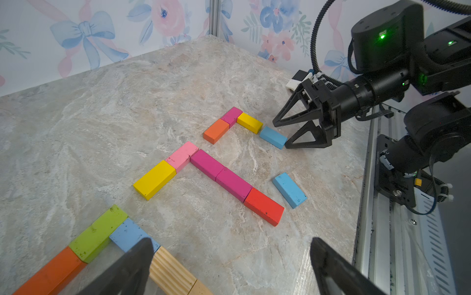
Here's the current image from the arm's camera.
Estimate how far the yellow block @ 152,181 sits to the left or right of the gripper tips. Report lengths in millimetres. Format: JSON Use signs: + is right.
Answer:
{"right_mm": -126}
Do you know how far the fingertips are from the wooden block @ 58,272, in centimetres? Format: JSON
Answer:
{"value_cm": 22.7}
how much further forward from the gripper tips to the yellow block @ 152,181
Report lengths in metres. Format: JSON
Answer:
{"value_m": 0.152}
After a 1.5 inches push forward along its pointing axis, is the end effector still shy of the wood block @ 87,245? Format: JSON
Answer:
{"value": true}
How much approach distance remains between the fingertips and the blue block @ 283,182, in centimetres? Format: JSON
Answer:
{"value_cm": 17.8}
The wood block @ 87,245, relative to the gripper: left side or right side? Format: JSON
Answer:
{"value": "left"}
